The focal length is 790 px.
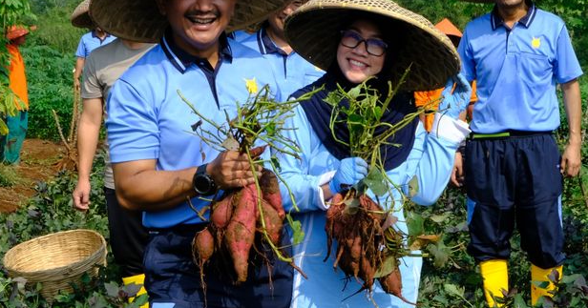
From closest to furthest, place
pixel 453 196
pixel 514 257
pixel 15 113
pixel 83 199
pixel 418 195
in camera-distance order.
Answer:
pixel 418 195 < pixel 83 199 < pixel 514 257 < pixel 453 196 < pixel 15 113

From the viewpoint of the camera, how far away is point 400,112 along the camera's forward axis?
102 inches

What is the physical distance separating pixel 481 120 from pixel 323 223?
224 centimetres

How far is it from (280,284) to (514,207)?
7.66 ft

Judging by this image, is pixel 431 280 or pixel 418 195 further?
pixel 431 280

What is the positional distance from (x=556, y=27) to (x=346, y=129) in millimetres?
2423

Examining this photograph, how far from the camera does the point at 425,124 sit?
2674 mm

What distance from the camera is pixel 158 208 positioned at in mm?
2421

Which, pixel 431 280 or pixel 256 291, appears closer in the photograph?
pixel 256 291

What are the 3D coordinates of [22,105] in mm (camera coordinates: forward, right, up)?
(9528, -3172, 564)

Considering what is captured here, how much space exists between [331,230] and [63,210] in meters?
5.20

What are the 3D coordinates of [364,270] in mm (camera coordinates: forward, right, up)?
(2372, 213, -353)

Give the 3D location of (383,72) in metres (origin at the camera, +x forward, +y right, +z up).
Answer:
(2.66, 0.30, 0.27)

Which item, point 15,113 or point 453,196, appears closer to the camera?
point 453,196

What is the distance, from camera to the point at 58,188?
7.86 m

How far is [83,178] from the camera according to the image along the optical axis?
4389mm

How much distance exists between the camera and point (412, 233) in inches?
101

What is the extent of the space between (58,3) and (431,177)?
154ft

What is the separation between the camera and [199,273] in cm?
243

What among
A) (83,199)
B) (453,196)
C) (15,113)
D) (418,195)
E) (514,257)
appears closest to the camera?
(418,195)

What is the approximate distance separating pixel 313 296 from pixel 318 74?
165 cm

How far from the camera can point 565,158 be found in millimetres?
4580

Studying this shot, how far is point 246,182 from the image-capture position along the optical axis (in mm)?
2285
